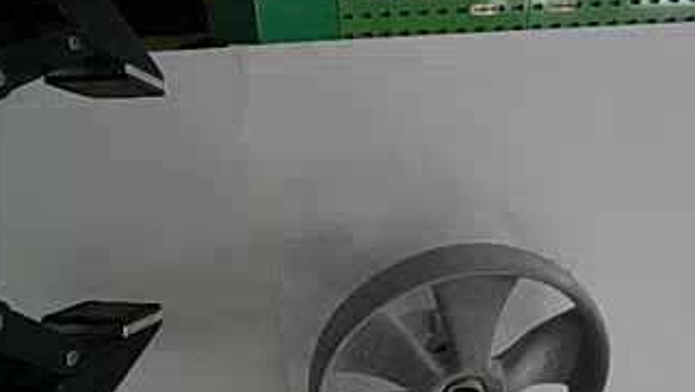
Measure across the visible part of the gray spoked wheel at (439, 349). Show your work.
True size ~ 25.5 cm
Opposite edges: (317, 349), (607, 349)
Size in pixels = 607 - 317 = 290 px
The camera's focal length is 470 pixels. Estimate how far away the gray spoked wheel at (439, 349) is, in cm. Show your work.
Distance from the camera = focal length * true size / size in pixels = 470 * 25.5 / 290 = 41.3 cm
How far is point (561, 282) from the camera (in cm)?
36.1
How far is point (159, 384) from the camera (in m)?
0.585
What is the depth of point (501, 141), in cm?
45.2
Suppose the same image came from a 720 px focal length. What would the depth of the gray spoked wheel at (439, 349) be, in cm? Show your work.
Distance from the camera = focal length * true size / size in pixels = 720 * 25.5 / 290 = 63.3 cm
